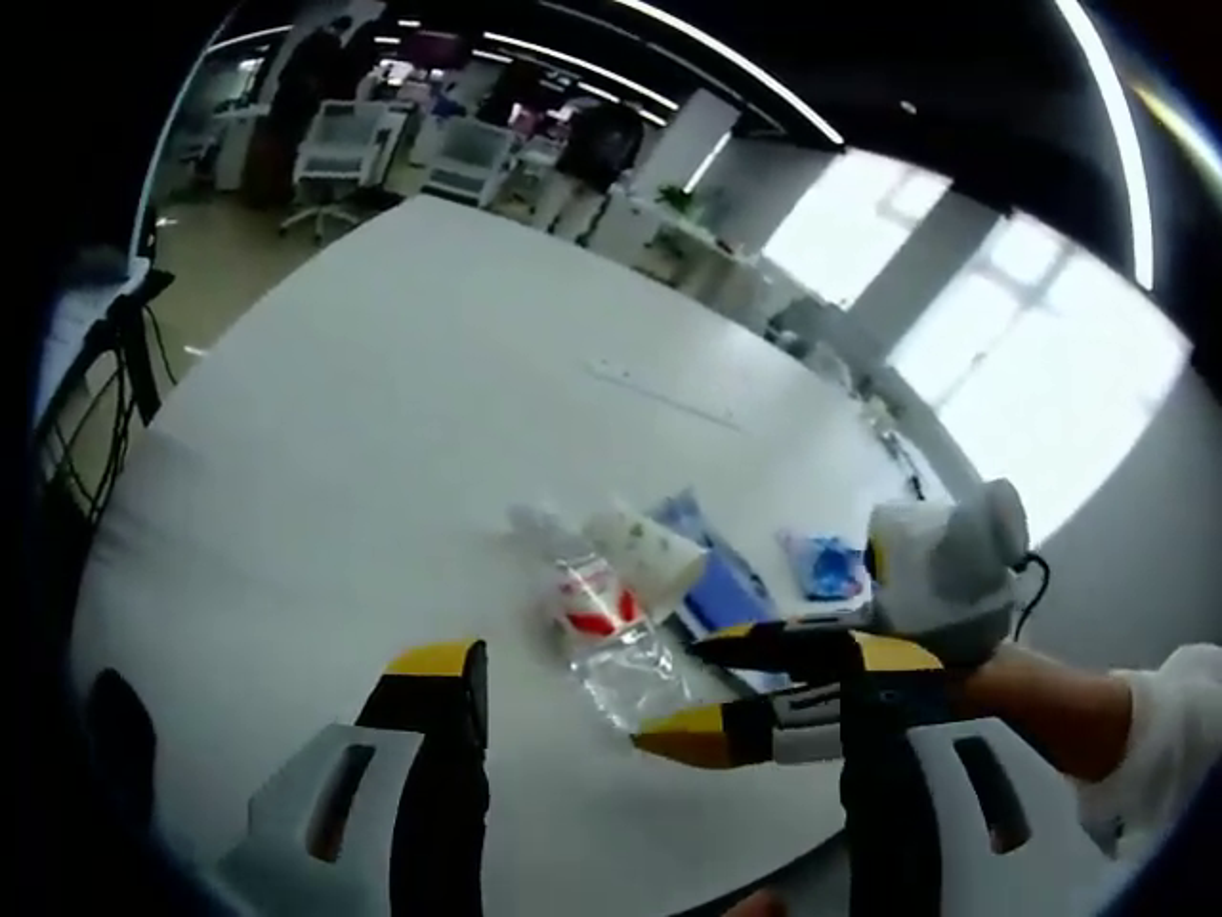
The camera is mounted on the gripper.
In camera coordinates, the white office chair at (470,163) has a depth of 1.777 m.
